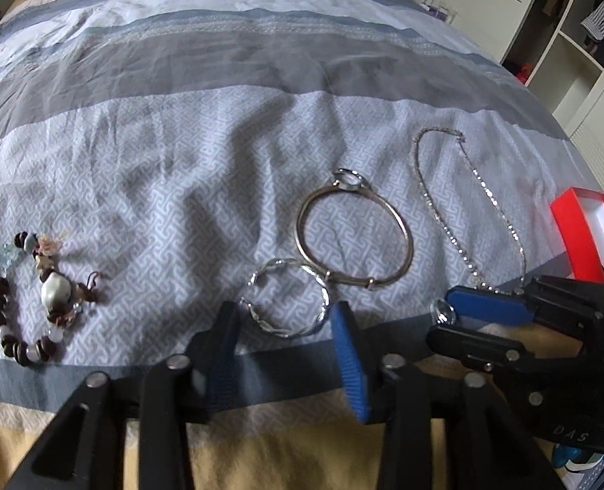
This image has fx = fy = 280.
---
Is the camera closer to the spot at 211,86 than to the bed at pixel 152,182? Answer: no
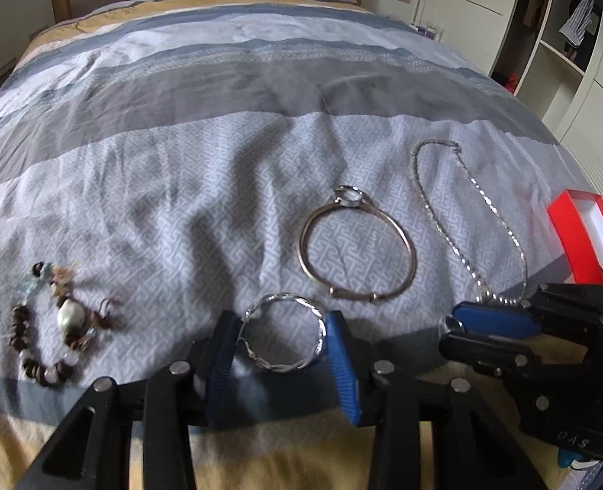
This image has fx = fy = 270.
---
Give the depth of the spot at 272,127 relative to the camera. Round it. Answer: around 19 centimeters
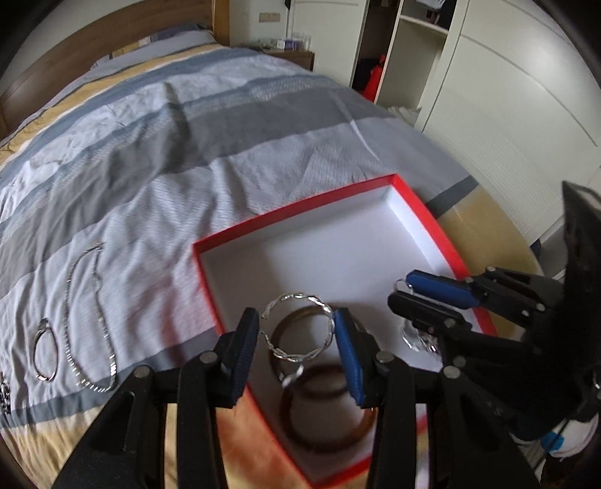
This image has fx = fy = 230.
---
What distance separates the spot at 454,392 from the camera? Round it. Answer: around 5 centimeters
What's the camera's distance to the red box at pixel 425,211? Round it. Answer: around 20 centimeters
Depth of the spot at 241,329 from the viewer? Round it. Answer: around 10 centimeters
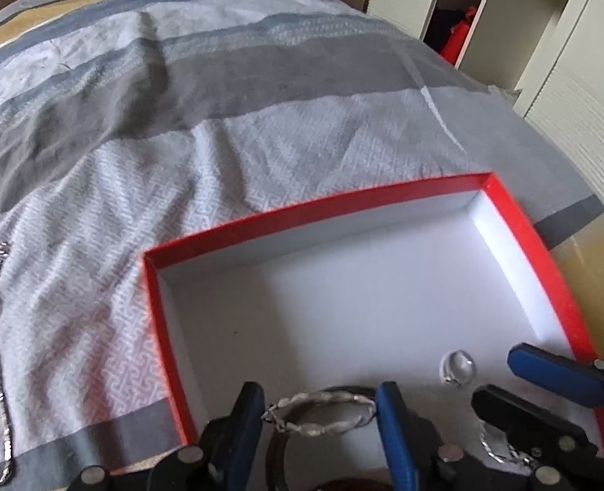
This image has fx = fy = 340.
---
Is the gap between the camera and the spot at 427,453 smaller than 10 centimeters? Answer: yes
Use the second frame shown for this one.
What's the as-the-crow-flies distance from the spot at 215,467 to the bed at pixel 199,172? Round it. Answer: around 16 centimeters
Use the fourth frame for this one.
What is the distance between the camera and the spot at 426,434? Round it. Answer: around 8 centimeters
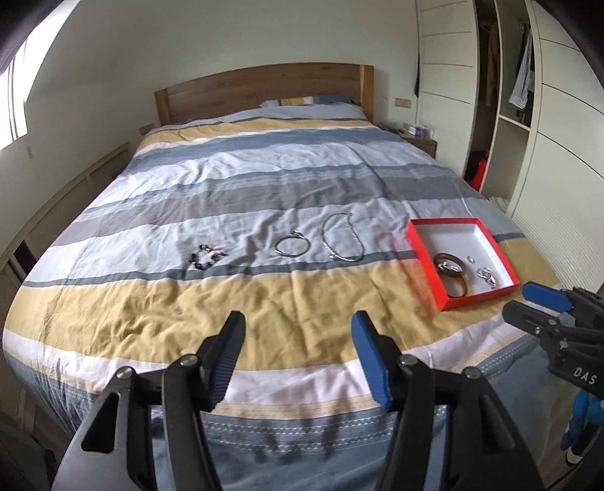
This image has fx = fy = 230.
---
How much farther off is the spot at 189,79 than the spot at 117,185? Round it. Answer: around 50 centimeters
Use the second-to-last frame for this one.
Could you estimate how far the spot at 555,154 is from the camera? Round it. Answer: around 30 centimeters
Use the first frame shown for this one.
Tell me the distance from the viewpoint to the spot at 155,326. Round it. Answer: around 10 centimeters
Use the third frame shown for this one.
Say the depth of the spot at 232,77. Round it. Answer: around 44 centimeters
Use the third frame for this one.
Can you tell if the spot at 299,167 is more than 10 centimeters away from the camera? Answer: yes
